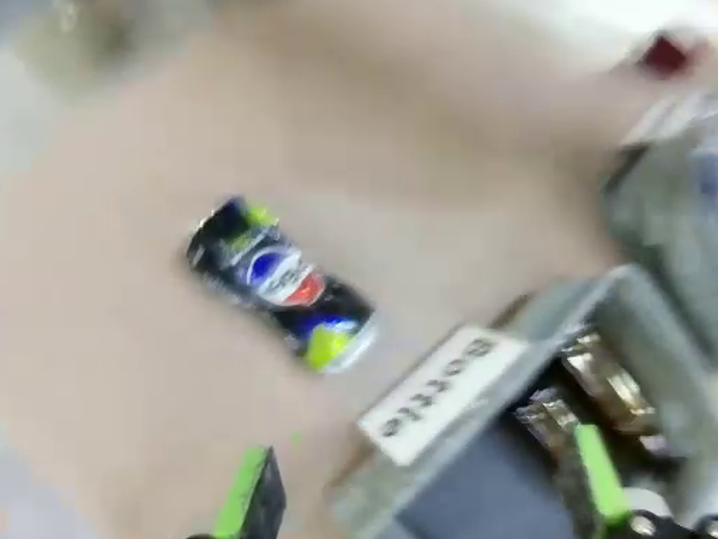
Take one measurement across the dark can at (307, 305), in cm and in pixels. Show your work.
Physical span ≈ 13.1 cm
Edge pixels: (204, 220), (364, 352)
Span in the image = sqrt((364 - 204)^2 + (352 - 220)^2) = 207 px
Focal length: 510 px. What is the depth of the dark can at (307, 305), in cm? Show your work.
Depth = focal length * physical span / span in the image = 510 * 13.1 / 207 = 32.3 cm
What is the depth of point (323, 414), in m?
0.361
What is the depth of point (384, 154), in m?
0.389
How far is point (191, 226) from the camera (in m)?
0.363
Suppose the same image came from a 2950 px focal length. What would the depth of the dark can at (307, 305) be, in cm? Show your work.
Depth = focal length * physical span / span in the image = 2950 * 13.1 / 207 = 186.7 cm
